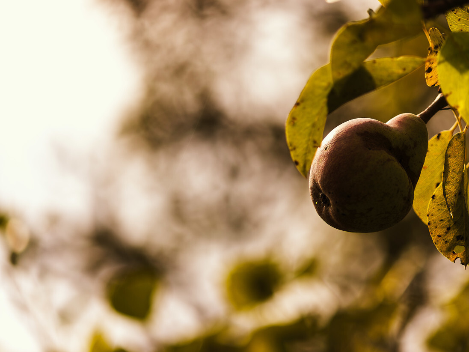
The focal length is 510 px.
How wide should I open the fingers to get around the ripe pear at (x=368, y=172)?
6.5 cm.

How long would a straight line from the leaf with dark spots at (x=329, y=101) to the ripe pear at (x=368, y=172) be?
5.7 cm.

distance from camera to the ripe pear at (x=368, y=172)?
29.1 cm.

